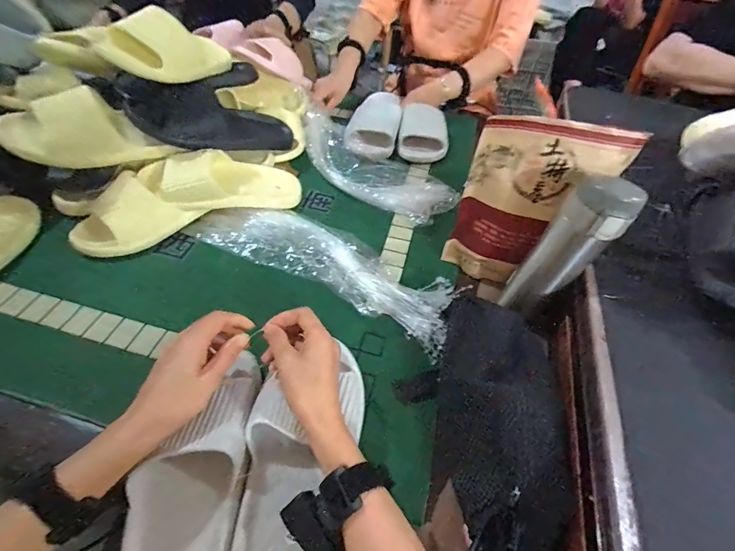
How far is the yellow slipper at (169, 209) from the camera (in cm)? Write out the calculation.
Edge pixels: (68, 240), (293, 175)
Real size parallel to the image plane ≈ 37.7 cm
Size in pixels = sqrt((293 - 68)^2 + (240 - 175)^2) = 234 px
Focal length ≈ 370 px
Depth = focal length * real size / size in pixels = 370 * 37.7 / 234 = 59.6 cm
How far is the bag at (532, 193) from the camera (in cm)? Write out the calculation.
Edge pixels: (558, 118), (504, 282)
Real size parallel to the image plane ≈ 22.5 cm
Size in pixels = sqrt((558 - 504)^2 + (282 - 118)^2) = 173 px
Depth = focal length * real size / size in pixels = 370 * 22.5 / 173 = 48.1 cm
